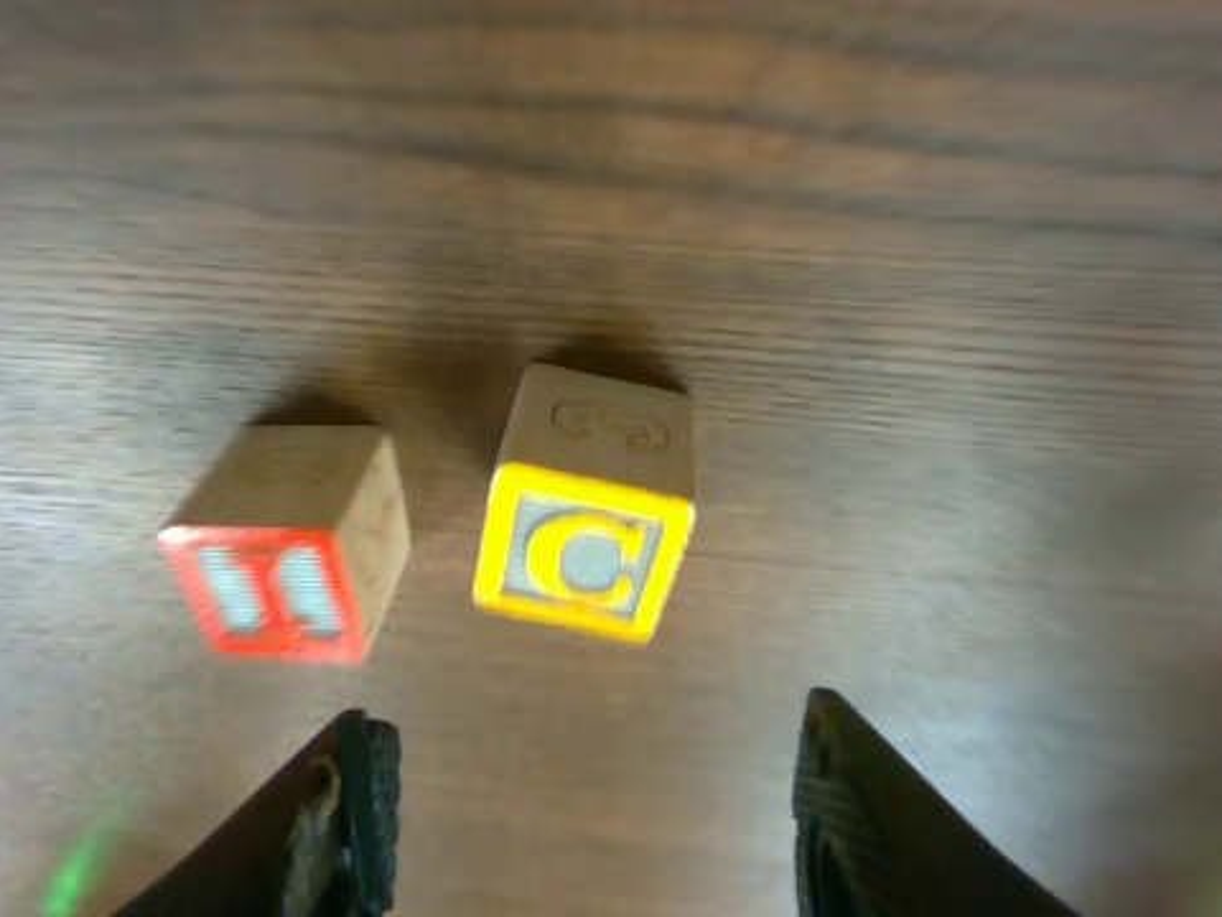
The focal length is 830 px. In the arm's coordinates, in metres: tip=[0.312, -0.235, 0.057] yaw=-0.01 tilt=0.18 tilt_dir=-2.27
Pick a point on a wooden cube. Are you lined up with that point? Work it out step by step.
Wooden cube: at (286, 543)
Spot straight below the gripper: (589, 552)
Offset right in the picture ~ -0.048 m
Offset up in the picture ~ -0.003 m
Picture right, in the arm's axes = (cos(yaw), sin(yaw)) = (cos(-0.01), sin(-0.01)) = (1.000, -0.010)
Picture up, in the arm's axes = (-sin(yaw), cos(yaw)) = (0.010, 1.000)
Move = offset right * picture right + offset up * picture up = -0.048 * (1.000, -0.010) + (-0.003) * (0.010, 1.000) = (-0.048, -0.003) m
New position = tip + move = (0.312, -0.235) + (-0.048, -0.003) = (0.264, -0.238) m
Length of the move = sqrt((-0.048)**2 + (-0.003)**2) = 0.048 m
Lined up (within 0.02 m)? 0.048 >= 0.02, so no
